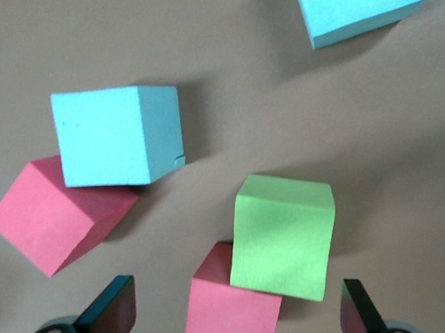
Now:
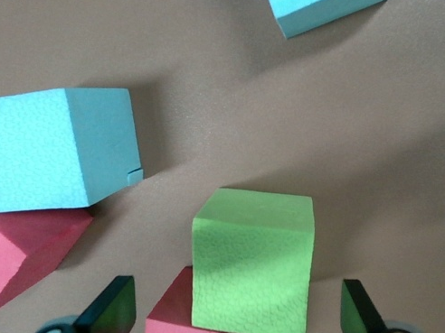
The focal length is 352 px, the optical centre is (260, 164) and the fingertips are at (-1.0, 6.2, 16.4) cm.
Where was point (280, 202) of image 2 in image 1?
[305, 186]
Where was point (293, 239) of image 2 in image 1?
[318, 214]
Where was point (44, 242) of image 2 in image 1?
[105, 214]
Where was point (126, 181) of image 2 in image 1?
[173, 166]
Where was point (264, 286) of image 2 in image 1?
[292, 252]
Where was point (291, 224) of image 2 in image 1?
[316, 203]
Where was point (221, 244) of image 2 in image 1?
[258, 217]
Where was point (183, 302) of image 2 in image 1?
[220, 267]
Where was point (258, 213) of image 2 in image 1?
[287, 194]
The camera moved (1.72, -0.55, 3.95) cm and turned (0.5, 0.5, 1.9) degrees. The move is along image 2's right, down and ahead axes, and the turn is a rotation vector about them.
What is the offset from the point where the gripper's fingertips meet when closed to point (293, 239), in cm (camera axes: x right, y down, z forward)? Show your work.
Match in image 1: (318, 214)
Lens distortion: small
With the camera's turn undone = (318, 214) rotated by (-0.5, -0.5, -1.9) degrees = (317, 215)
Disparity in x = 317 − 293 = 24 px
Pixels from centre = 317 − 260 = 57 px
Depth = (focal length × move right − pixels from centre × move ahead) / disparity = (352 × 1.72 − 57 × 3.95) / 24 = (605.44 − 225.15) / 24 = 380.29 / 24 = 15.8 cm
Right of the camera = (x − centre x) × depth / focal length = (293 − 260) × 15.8 / 352 = 1.5 cm
Down from the camera = (y − centre y) × depth / focal length = (239 − 164) × 15.8 / 352 = 3.4 cm
From the fingertips = (right, down, depth) − fingertips = (1.5, 3.4, 15.8) − (-1.0, 6.2, 16.4) = (2.5, -2.8, -0.6) cm
Would the fingertips close on that exact spot? no
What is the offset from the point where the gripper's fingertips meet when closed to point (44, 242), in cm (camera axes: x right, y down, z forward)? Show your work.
Match in image 1: (105, 214)
Lens distortion: small
With the camera's turn undone = (105, 214) rotated by (-0.5, -0.5, -1.9) degrees = (103, 223)
Disparity in x = 103 − 44 = 59 px
Pixels from centre = 103 − 260 = -157 px
Depth = (focal length × move right − pixels from centre × move ahead) / disparity = (352 × 1.72 − (-157) × 3.95) / 59 = (605.44 − (-620.15)) / 59 = 1225.59 / 59 = 20.8 cm
Right of the camera ≈ -13.0 cm
Down from the camera ≈ 4.6 cm
From the fingertips = (right, down, depth) − fingertips = (-13.0, 4.6, 20.8) − (-1.0, 6.2, 16.4) = (-12.0, -1.6, 4.4) cm
Would the fingertips close on that exact spot? no
